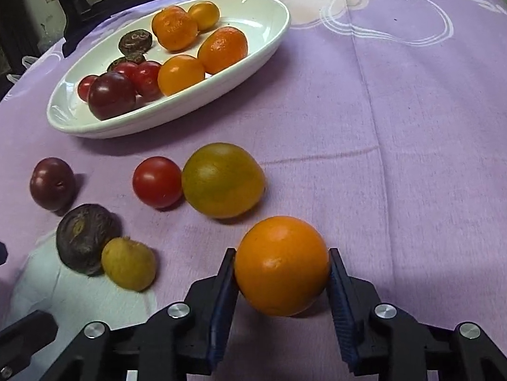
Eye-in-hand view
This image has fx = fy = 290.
If someone pokes the left side of the orange at column 282, row 254 from the camera's perspective, does it slide closer or farther with respect to the red cherry tomato at column 158, row 178? Format: JSON
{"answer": "farther"}
If the orange at column 282, row 254 and the red cherry tomato at column 158, row 178 were both pushed rightward across the camera's view, which of the red cherry tomato at column 158, row 178 or the orange at column 282, row 254 would be in the lead? Format: JSON
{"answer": "the orange"}
Measuring in pixels up from the bottom edge of the photo, is the orange at column 282, row 254 at a greater height than the red cherry tomato at column 158, row 178? Format: JSON
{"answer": "no"}
